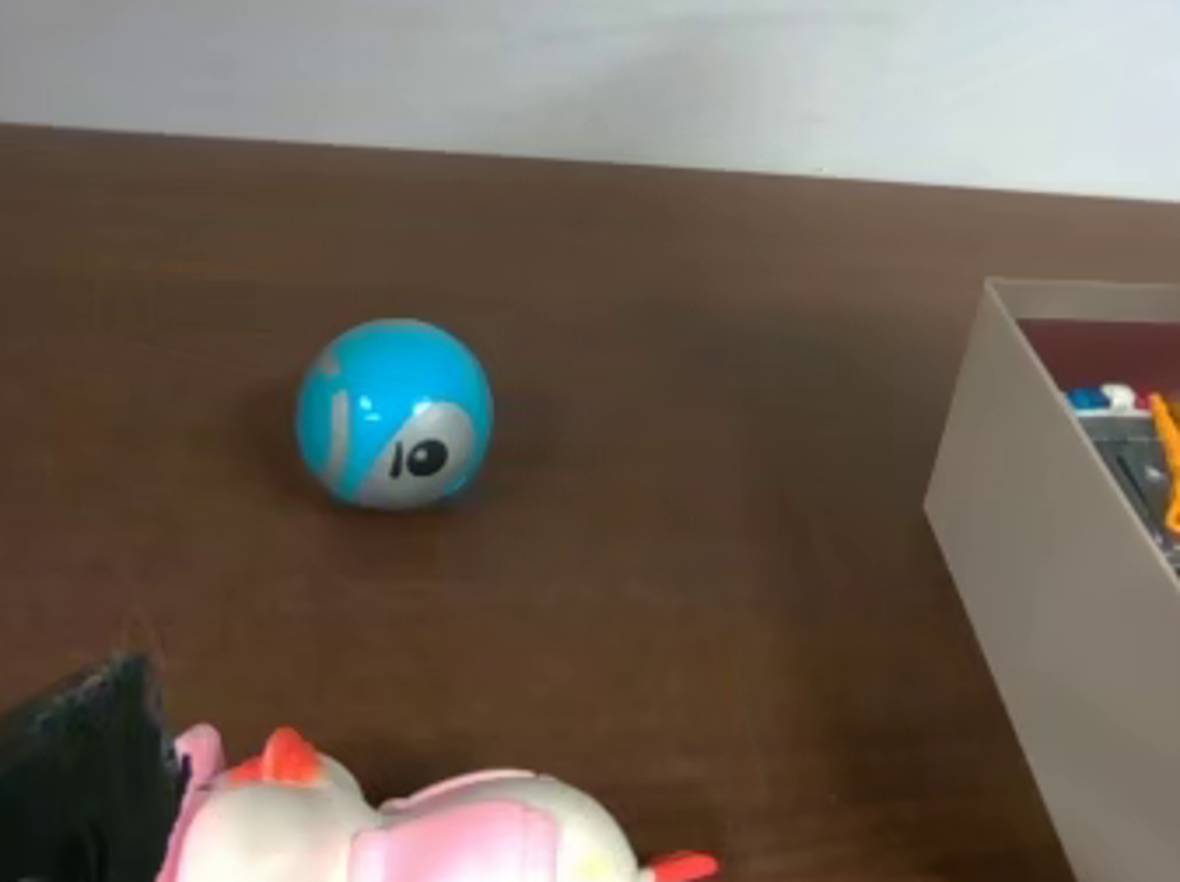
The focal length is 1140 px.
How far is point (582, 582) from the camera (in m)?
0.35
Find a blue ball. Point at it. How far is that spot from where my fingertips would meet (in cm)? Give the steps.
Where the fingertips would meet: at (717, 710), depth: about 9.5 cm
Blue ball: at (393, 397), depth: about 33.2 cm
Forward = object depth - fingertip depth = 33.2 - 9.5 = 23.7 cm
Right of the fingertips: about -9.7 cm
Down from the fingertips: about -0.8 cm
Distance = sqrt(forward^2 + right^2 + down^2) = sqrt(23.7^2 + (-9.7)^2 + (-0.8)^2) = 25.6 cm
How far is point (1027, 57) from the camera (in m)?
0.62
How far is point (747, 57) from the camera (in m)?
0.60
